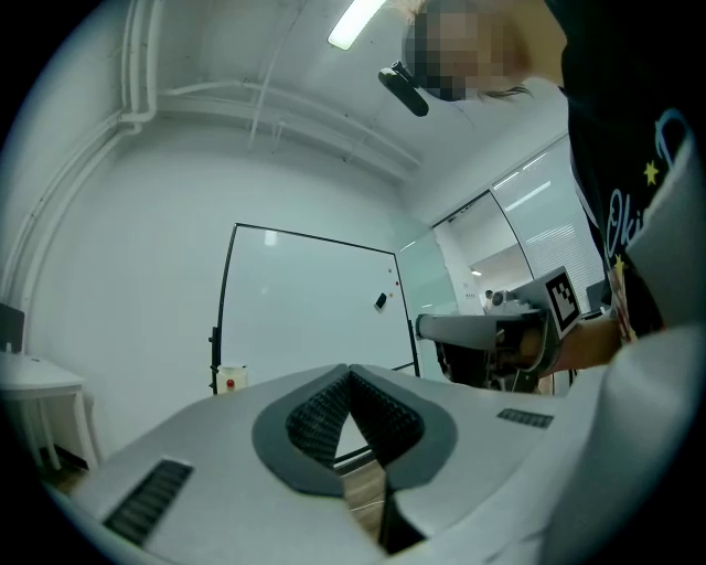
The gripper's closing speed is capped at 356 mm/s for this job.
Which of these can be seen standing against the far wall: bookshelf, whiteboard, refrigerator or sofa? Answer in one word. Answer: Whiteboard
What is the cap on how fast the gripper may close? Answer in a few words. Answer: 356 mm/s
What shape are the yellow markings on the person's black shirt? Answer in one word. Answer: Stars
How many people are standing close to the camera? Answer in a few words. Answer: Just one person
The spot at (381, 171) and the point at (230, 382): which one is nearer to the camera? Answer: The point at (230, 382).
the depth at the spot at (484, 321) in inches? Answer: Around 4.6 inches.
